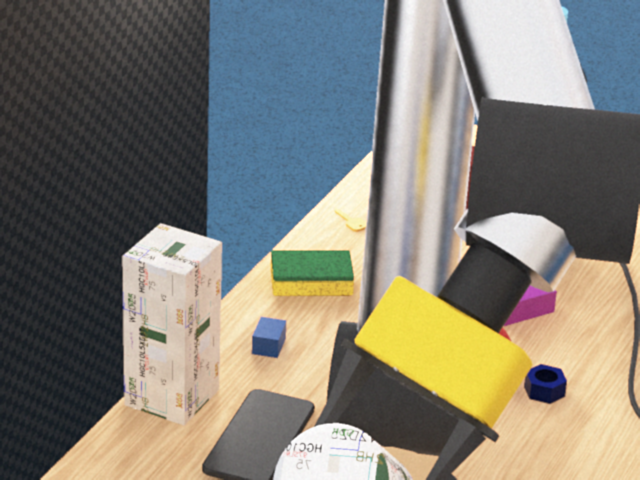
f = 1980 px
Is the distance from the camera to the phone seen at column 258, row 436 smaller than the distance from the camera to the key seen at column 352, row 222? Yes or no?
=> Yes.
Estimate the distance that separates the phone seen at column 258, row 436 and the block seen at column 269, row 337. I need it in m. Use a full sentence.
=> distance from the phone seen at column 258, row 436 to the block seen at column 269, row 337 is roughly 0.15 m
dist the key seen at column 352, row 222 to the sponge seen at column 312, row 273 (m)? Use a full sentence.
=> The estimated distance from the sponge seen at column 312, row 273 to the key seen at column 352, row 222 is 0.16 m.
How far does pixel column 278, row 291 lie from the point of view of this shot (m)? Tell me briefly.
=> The depth at pixel column 278, row 291 is 2.18 m.
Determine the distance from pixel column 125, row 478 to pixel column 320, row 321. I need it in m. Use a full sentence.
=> The real-world distance between pixel column 125, row 478 and pixel column 320, row 321 is approximately 0.34 m.
